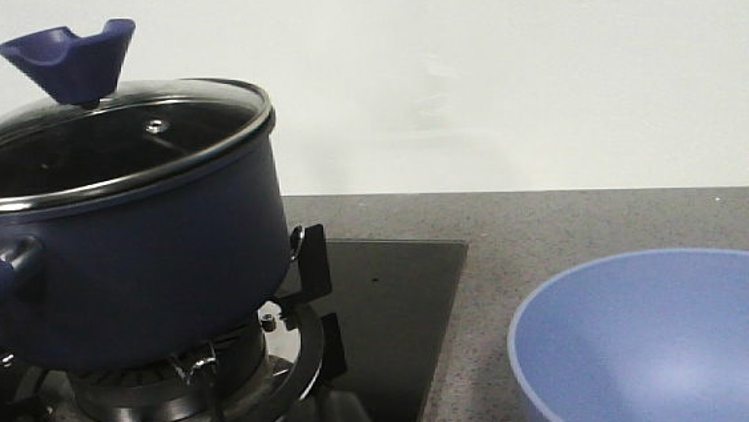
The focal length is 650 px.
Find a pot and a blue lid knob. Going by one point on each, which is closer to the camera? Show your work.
Pot: at (112, 220), depth ~ 25.4 cm
Blue lid knob: at (76, 68), depth ~ 28.1 cm
Comparison: 25.4 < 28.1
Closer: pot
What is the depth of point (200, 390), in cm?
32.7
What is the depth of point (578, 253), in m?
0.45
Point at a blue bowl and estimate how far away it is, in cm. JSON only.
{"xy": [629, 346], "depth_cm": 30.1}
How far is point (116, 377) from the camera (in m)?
0.32
